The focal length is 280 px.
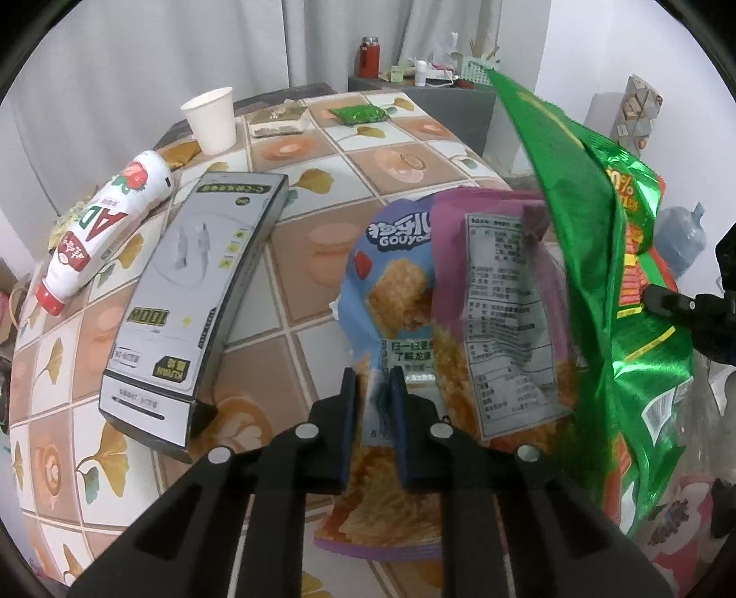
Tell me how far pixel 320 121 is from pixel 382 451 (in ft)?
1.36

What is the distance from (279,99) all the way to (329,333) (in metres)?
0.78

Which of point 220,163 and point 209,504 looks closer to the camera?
point 209,504

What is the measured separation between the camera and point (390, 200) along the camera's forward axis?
0.743 ft

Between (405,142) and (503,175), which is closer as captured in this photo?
(405,142)

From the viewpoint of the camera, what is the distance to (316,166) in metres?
0.26

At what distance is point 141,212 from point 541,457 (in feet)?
1.13

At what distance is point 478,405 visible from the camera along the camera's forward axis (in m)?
0.12

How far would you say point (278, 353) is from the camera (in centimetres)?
15.2

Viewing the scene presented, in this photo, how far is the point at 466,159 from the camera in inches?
10.99

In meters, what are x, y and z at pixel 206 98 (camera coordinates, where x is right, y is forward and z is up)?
(-0.217, 0.254, 0.284)

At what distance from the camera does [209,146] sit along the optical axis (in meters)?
0.29

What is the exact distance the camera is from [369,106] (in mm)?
336

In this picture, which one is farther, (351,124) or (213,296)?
(351,124)

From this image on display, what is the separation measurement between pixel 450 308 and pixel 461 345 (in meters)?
0.02

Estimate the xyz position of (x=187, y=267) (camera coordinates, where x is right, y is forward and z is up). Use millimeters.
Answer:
(-112, 149, 26)

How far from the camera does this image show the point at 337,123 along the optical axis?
1.104 feet

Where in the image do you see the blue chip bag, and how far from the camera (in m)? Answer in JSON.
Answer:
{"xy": [391, 295], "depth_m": 0.137}
